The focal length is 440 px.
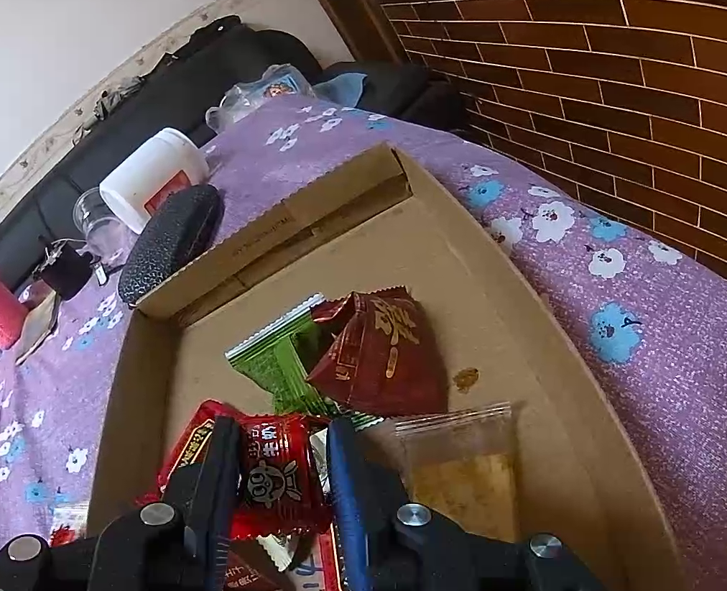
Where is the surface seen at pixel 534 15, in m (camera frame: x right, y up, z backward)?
(0.336, 0.501, -0.644)

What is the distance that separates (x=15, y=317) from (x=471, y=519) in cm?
64.2

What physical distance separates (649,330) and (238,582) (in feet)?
0.588

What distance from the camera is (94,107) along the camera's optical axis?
130.8 centimetres

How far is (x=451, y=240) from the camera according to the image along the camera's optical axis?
228 millimetres

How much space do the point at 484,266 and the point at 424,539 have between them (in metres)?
0.135

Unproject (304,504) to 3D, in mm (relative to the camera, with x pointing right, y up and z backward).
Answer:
(-13, -52, -101)

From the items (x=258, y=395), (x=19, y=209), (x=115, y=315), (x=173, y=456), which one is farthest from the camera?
(x=19, y=209)

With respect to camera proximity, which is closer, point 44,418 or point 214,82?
point 44,418

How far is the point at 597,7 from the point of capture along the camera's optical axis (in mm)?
524

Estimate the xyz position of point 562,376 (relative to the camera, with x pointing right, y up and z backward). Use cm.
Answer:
(6.8, -2.6, -13.6)

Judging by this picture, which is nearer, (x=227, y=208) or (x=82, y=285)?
(x=227, y=208)

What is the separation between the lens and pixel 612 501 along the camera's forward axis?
11.1 centimetres

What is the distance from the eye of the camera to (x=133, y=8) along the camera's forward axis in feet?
3.980

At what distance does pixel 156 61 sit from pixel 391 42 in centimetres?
85.6

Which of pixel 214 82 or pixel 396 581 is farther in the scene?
pixel 214 82

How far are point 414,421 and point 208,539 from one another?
0.106 metres

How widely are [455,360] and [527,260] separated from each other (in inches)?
2.26

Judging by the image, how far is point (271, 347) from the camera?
18.9 cm

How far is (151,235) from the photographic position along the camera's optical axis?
14.12 inches

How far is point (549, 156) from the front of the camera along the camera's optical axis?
91.0 cm

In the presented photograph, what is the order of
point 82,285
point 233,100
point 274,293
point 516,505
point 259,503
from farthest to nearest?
point 233,100 > point 82,285 > point 274,293 > point 516,505 > point 259,503

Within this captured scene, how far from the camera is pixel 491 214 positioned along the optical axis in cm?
22.1
